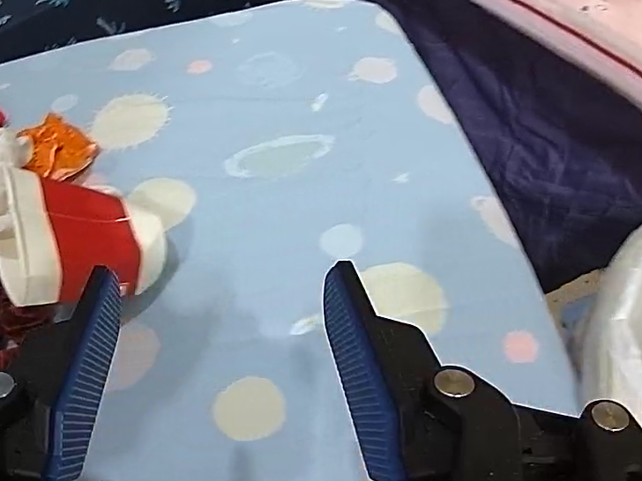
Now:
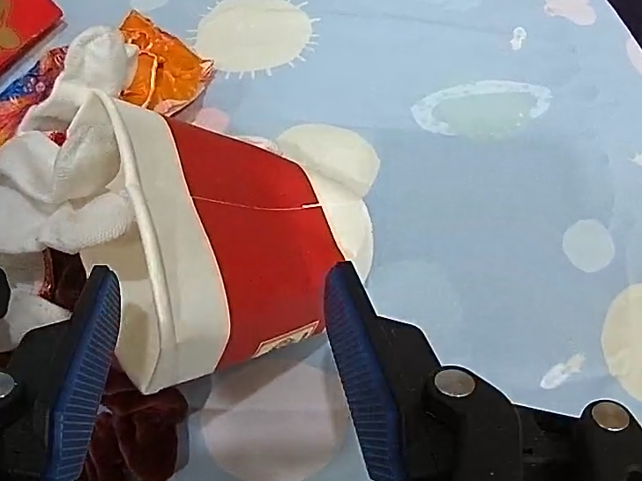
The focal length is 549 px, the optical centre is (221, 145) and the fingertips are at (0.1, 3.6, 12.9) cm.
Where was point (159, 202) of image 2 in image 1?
[27, 218]
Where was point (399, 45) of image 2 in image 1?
[226, 119]
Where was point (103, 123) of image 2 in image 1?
[0, 178]
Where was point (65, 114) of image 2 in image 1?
out of view
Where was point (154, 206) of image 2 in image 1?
[24, 220]
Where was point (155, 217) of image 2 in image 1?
[20, 220]
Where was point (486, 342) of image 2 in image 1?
[251, 309]
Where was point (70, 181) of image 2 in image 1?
out of view
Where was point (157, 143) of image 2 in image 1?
[29, 187]
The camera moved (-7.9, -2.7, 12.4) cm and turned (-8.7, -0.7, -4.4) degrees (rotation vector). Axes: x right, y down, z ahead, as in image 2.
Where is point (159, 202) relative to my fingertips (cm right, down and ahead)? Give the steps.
Match in image 1: (27, 218)
Lens distortion: too large to triangulate
Estimated depth ≈ 13.2 cm
Right of the camera = (x - centre x) · depth / focal length = (159 - 221) · 13.2 / 549 = -1.5 cm
Down from the camera = (y - centre y) · depth / focal length = (202 - 145) · 13.2 / 549 = 1.4 cm
From the fingertips = (right, down, depth) - fingertips = (-1.5, 1.4, 13.2) - (0.1, 3.6, 12.9) = (-1.6, -2.2, 0.3) cm
Would closing now pinch that exact spot? no
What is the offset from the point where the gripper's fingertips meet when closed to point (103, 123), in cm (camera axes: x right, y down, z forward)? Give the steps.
Match in image 1: (0, 178)
Lens distortion: too large to triangulate
Estimated depth ≈ 14.0 cm
Right of the camera = (x - centre x) · depth / focal length = (103 - 221) · 14.0 / 549 = -3.0 cm
Down from the camera = (y - centre y) · depth / focal length = (123 - 145) · 14.0 / 549 = -0.6 cm
From the fingertips = (right, down, depth) - fingertips = (-3.0, -0.6, 14.0) - (0.1, 3.6, 12.9) = (-3.1, -4.2, 1.1) cm
Would closing now pinch that exact spot? no
